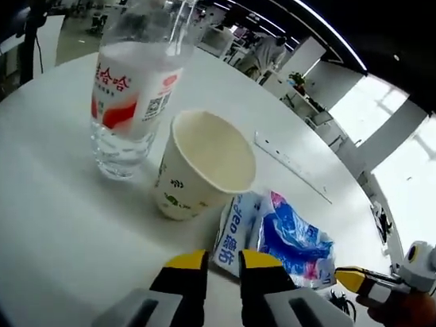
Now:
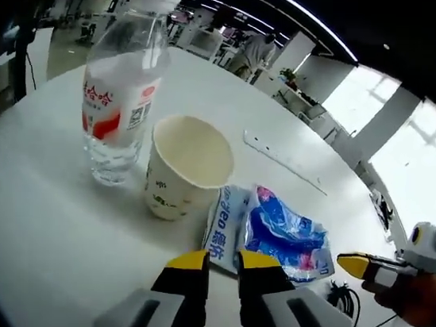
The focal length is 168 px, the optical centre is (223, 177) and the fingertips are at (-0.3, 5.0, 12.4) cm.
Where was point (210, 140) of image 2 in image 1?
[230, 139]
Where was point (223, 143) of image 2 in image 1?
[243, 144]
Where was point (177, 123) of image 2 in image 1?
[197, 118]
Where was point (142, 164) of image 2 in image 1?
[154, 160]
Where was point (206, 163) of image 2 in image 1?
[223, 163]
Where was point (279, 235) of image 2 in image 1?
[290, 243]
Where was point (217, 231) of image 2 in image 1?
[228, 235]
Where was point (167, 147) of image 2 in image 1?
[188, 143]
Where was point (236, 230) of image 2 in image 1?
[246, 235]
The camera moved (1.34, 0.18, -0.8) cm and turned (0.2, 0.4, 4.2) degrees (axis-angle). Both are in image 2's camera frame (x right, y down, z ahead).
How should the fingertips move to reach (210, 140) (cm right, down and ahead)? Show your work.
In image 1: (230, 139)
Lens distortion: small
With the camera's turn undone = (230, 139) rotated by (-0.2, -0.4, -4.2) degrees = (226, 139)
Parallax in x = 226 - 210 = 16 px
Pixels from centre = 226 - 223 = 3 px
Depth = (focal length * move right - pixels from centre * move ahead) / parallax = (168 * 1.34 - 3 * (-0.8)) / 16 = (225.12 - (-2.4)) / 16 = 227.52 / 16 = 14.2 cm
Right of the camera = (x - centre x) * depth / focal length = (210 - 223) * 14.2 / 168 = -1.1 cm
Down from the camera = (y - centre y) * depth / focal length = (140 - 177) * 14.2 / 168 = -3.1 cm
From the fingertips = (right, down, depth) - fingertips = (-1.1, -3.1, 14.2) - (-0.3, 5.0, 12.4) = (-0.8, -8.1, 1.8) cm
If I closed now, would that point be between the fingertips? no
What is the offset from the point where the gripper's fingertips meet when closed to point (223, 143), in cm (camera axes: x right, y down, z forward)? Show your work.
In image 1: (243, 144)
Lens distortion: small
With the camera's turn undone = (243, 144) rotated by (-0.2, -0.4, -4.2) degrees = (239, 143)
Parallax in x = 239 - 223 = 16 px
Pixels from centre = 239 - 223 = 16 px
Depth = (focal length * move right - pixels from centre * move ahead) / parallax = (168 * 1.34 - 16 * (-0.8)) / 16 = (225.12 - (-12.8)) / 16 = 237.92 / 16 = 14.9 cm
Right of the camera = (x - centre x) * depth / focal length = (223 - 223) * 14.9 / 168 = 0.0 cm
Down from the camera = (y - centre y) * depth / focal length = (143 - 177) * 14.9 / 168 = -3.0 cm
From the fingertips = (right, down, depth) - fingertips = (0.0, -3.0, 14.9) - (-0.3, 5.0, 12.4) = (0.3, -8.0, 2.5) cm
If I closed now, would that point be between the fingertips? no
